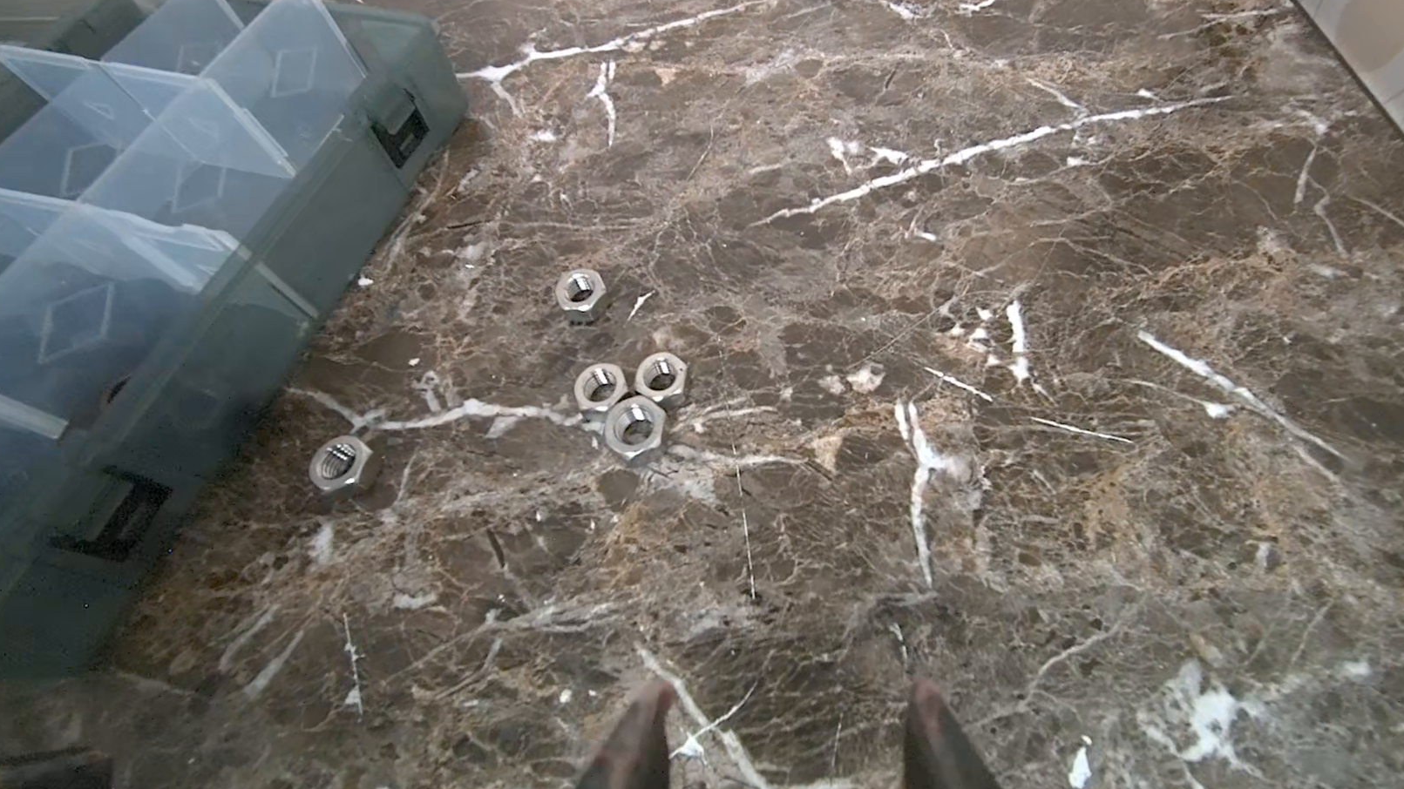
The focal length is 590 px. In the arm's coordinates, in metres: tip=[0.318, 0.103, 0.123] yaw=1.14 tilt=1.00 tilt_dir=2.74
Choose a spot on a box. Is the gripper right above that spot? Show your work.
Box: at (212, 343)
Where the gripper would land: (801, 744)
Error right in the picture ≈ -0.222 m
Error up in the picture ≈ 0.120 m
Picture right, in the arm's axes = (cos(yaw), sin(yaw)) = (cos(1.14), sin(1.14)) = (0.418, 0.909)
Picture up, in the arm's axes = (-sin(yaw), cos(yaw)) = (-0.909, 0.418)
Move = error right × picture right + error up × picture up = -0.222 × (0.418, 0.909) + 0.120 × (-0.909, 0.418) = (-0.202, -0.152) m
Target = tip + move = (0.318, 0.103) + (-0.202, -0.152) = (0.116, -0.049) m
Distance to move = √((-0.202)² + (-0.152)²) = 0.253 m
Lined up (within 0.02 m)? 0.253 ≥ 0.02, so no
